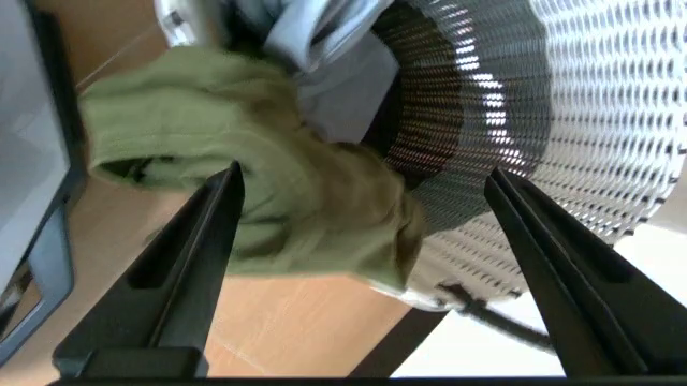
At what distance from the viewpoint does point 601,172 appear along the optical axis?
0.452m

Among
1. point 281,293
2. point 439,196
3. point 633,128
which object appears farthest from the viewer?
point 281,293

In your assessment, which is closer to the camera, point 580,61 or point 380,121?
point 580,61

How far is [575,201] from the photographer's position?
1.492 feet

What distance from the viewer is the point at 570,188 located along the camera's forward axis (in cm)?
47.4

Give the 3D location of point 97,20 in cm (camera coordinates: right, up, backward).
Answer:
(-34.7, 24.5, -48.8)

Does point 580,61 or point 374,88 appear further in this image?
point 374,88

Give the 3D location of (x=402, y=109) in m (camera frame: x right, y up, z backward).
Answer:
(0.122, 0.168, -0.702)

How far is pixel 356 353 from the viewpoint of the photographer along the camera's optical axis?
2.738ft

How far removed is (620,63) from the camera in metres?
0.430

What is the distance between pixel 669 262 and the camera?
61.9 centimetres

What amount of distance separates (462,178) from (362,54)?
28.2 centimetres

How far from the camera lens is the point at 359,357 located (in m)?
0.836

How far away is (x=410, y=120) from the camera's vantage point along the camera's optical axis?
2.291 ft

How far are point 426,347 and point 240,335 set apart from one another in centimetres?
40.8

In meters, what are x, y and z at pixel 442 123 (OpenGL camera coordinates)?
(0.190, 0.131, -0.654)

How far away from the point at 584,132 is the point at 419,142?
278mm

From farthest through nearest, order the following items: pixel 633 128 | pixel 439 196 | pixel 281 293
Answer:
pixel 281 293 → pixel 439 196 → pixel 633 128

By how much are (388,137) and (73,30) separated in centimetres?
53.1

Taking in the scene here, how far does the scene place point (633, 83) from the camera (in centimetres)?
42.5

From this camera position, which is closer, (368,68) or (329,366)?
(368,68)

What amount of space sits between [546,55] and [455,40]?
0.465 feet

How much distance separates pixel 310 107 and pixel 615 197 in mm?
466
